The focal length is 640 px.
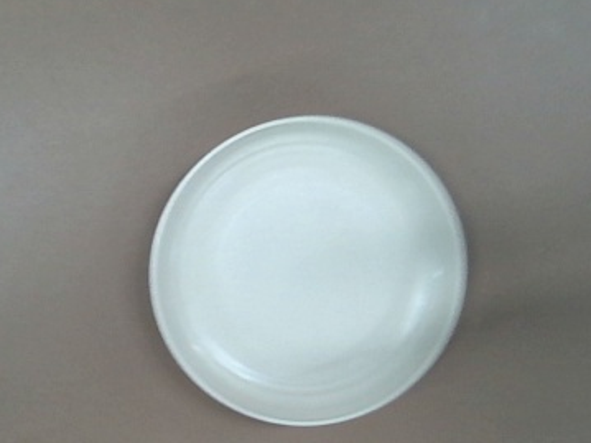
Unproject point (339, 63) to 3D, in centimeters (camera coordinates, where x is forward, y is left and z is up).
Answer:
(42.2, -2.7, 9.9)

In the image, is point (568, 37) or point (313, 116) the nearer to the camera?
point (313, 116)

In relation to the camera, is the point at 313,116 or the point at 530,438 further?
the point at 530,438

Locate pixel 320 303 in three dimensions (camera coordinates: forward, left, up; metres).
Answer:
(0.427, -0.016, -0.056)

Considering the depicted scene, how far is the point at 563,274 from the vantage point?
44.3cm

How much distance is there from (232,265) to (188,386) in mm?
91

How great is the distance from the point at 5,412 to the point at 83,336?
8.0 centimetres

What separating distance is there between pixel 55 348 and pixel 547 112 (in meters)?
0.361

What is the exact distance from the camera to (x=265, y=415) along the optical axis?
413 millimetres

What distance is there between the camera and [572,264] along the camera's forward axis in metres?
0.443

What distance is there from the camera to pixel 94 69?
1.344 feet

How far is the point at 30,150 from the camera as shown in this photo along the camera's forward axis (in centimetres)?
40.9

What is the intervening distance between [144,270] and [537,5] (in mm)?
302

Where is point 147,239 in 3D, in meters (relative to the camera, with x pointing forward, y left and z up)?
(0.419, 0.099, -0.012)

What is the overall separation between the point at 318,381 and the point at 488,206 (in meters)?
0.161

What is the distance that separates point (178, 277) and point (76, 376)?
0.104 m

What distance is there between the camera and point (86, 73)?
40.9cm

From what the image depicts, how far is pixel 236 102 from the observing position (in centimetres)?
41.8

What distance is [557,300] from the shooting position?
0.444 m

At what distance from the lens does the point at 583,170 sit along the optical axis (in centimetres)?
44.0

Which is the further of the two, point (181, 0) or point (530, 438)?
point (530, 438)
